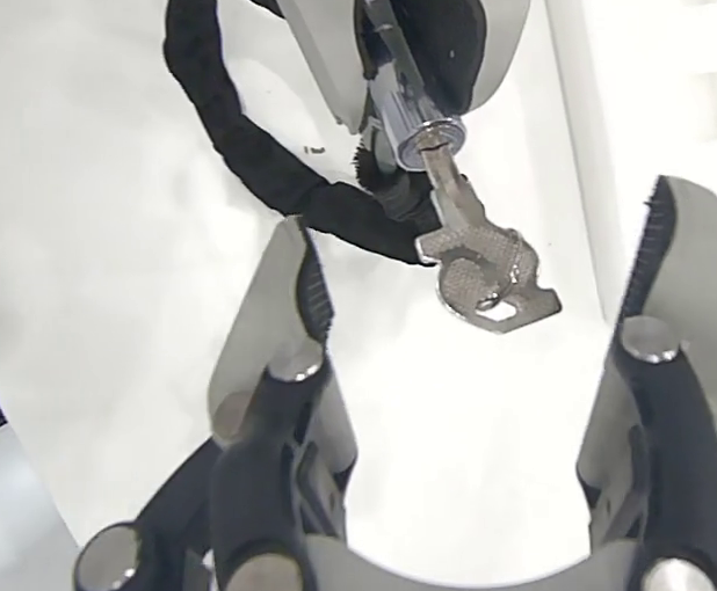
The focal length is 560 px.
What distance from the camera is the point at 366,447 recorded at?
0.382 m

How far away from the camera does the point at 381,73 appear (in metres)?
0.140

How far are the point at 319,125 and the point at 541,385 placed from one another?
0.231 meters

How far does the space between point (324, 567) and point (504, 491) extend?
1.191ft

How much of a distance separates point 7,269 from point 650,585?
1.174ft

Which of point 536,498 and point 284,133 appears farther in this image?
point 536,498

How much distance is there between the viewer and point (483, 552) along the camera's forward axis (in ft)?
1.332

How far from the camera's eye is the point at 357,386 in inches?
14.69

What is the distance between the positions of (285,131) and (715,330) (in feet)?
0.980

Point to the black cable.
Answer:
[208, 78]

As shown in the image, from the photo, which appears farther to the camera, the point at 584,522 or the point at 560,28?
the point at 584,522

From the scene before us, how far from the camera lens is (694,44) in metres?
0.321

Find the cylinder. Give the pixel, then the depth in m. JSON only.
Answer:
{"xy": [404, 108], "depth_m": 0.137}

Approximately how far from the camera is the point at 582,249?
14.75 inches

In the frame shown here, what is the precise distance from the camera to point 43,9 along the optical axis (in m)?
0.315

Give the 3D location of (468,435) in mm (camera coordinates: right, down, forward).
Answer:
(72, 95, 389)

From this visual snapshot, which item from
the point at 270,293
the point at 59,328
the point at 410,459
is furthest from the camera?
the point at 410,459

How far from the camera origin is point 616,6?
307mm

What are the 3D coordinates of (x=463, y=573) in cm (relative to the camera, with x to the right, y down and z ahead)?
(7.2, 19.3, 40.6)
